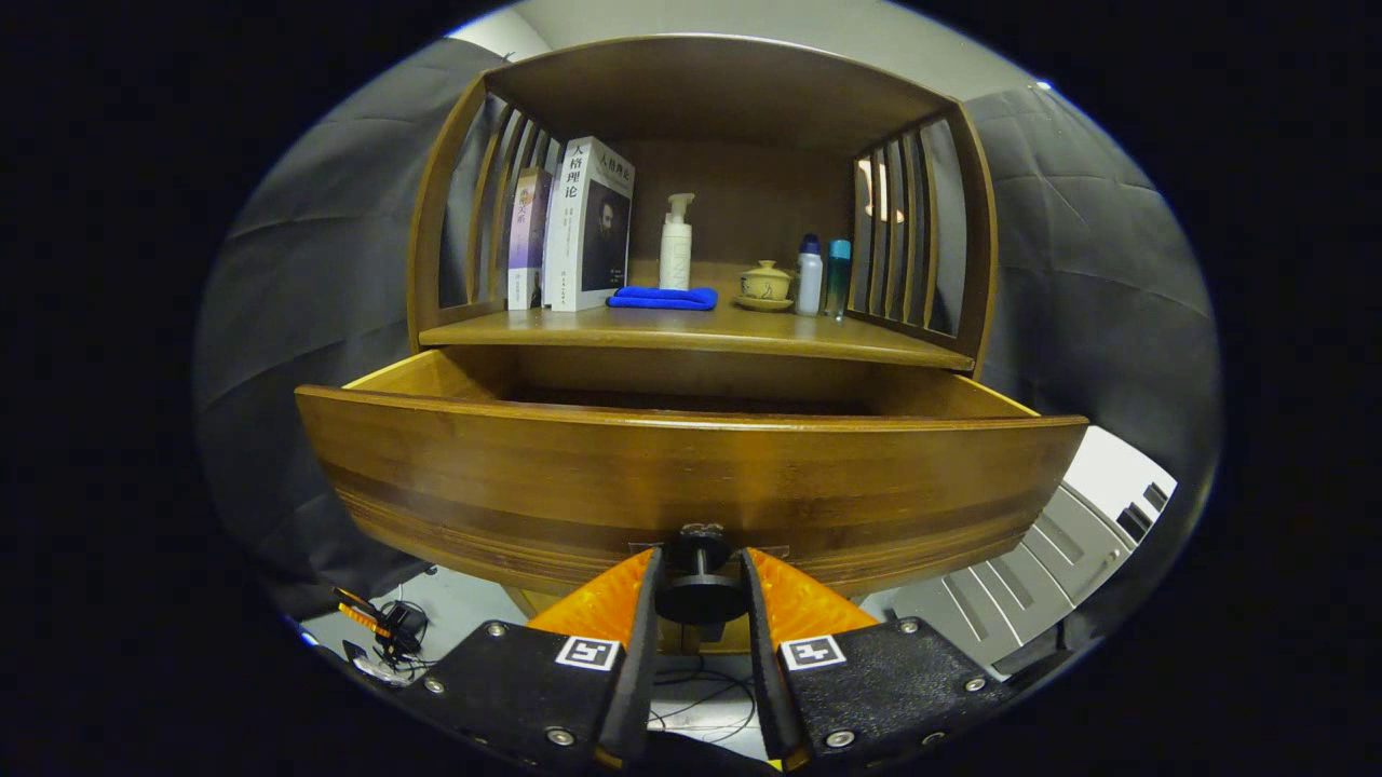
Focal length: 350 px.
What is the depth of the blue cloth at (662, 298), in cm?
45.4
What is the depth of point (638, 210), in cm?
51.3
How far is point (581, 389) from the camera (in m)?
0.46
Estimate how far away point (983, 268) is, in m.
0.23
